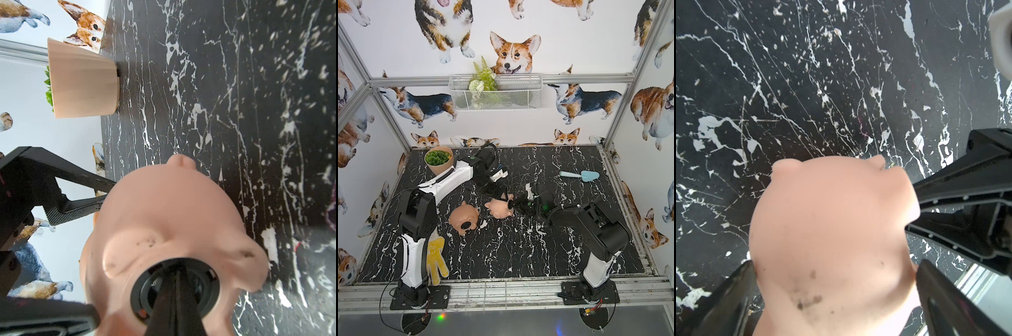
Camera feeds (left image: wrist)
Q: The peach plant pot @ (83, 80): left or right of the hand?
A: left
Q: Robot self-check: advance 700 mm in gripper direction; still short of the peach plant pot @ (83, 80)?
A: no
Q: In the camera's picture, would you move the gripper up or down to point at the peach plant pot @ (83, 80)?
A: up
